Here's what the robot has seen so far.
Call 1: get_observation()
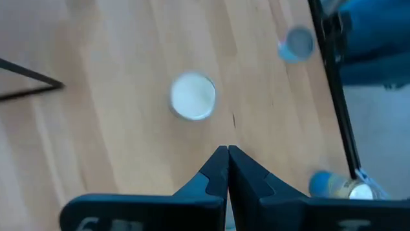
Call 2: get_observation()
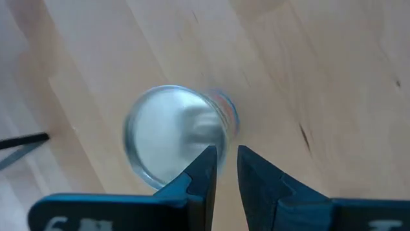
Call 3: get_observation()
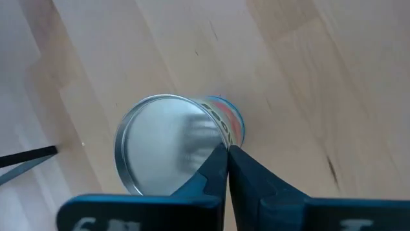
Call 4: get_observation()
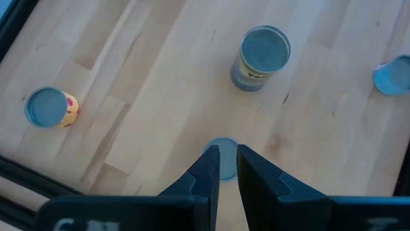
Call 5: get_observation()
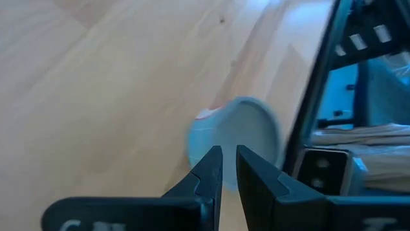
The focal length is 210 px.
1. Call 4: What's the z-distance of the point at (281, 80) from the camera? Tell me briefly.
The camera is 374 millimeters from the point at (281, 80).
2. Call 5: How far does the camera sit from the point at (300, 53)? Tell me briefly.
251 millimeters, roughly.
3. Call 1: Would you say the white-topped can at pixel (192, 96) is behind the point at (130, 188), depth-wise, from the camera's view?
no
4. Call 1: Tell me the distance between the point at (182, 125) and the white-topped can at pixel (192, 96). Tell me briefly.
105 millimeters or so.
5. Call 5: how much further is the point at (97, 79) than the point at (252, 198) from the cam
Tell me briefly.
Estimated 55 millimeters.
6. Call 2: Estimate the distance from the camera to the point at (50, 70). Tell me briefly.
267 millimeters, roughly.
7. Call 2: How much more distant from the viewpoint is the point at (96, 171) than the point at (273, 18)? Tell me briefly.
It's 67 millimeters farther away.
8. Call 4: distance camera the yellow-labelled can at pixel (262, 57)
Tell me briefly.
279 millimeters, roughly.
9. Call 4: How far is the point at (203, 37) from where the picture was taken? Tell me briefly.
Estimated at 381 millimeters.
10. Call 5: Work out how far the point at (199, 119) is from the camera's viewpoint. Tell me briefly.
Close to 157 millimeters.
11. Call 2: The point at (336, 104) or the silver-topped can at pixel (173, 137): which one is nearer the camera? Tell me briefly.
Going with the silver-topped can at pixel (173, 137).
